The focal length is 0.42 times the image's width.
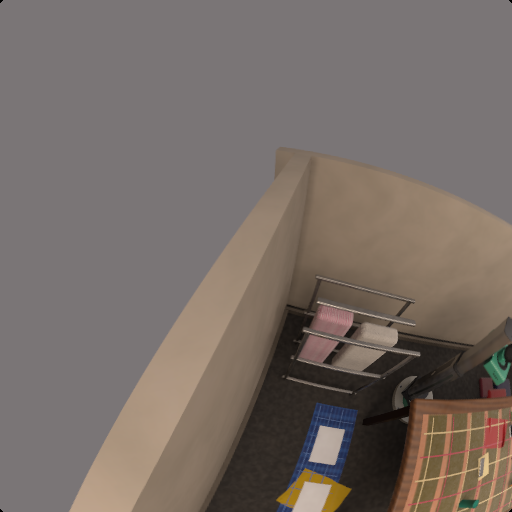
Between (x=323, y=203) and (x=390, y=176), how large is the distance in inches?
18.56

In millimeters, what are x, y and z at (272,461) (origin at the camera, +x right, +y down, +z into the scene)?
(123, 1538, 1100)

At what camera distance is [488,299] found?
116.1cm

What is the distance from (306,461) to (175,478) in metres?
1.44

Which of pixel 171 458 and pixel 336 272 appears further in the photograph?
pixel 336 272

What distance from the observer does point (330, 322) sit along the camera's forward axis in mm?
1075

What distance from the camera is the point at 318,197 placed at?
4.321 feet

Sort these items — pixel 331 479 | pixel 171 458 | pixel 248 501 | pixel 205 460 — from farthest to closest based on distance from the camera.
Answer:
1. pixel 331 479
2. pixel 248 501
3. pixel 205 460
4. pixel 171 458

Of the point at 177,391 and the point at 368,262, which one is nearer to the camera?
the point at 177,391

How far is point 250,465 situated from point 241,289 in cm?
161.0

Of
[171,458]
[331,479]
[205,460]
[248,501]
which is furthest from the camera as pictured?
[331,479]

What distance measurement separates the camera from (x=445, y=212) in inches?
39.23

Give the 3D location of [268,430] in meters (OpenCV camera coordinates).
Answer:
(0.097, 1.350, 1.296)

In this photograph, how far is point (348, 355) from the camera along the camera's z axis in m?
1.26

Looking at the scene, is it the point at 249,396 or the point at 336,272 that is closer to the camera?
the point at 249,396

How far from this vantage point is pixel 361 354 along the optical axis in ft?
3.94

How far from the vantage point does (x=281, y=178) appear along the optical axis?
881 millimetres

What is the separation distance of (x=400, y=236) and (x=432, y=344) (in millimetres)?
1515

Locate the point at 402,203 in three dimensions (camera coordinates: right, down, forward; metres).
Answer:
(0.910, -0.326, 1.107)

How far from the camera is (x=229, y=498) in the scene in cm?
85.1

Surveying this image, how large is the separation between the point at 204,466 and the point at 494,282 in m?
2.40

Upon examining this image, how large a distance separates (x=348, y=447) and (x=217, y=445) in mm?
1252

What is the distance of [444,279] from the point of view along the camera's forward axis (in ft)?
4.22
